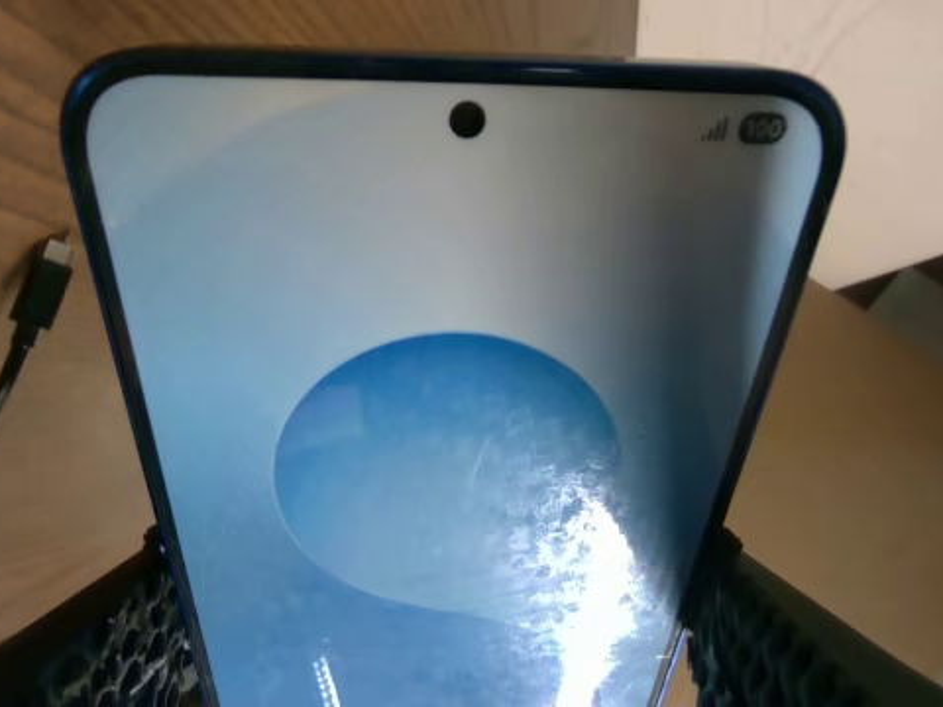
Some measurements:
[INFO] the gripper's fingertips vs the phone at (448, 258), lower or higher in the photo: lower
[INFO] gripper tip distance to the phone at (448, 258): 5 cm
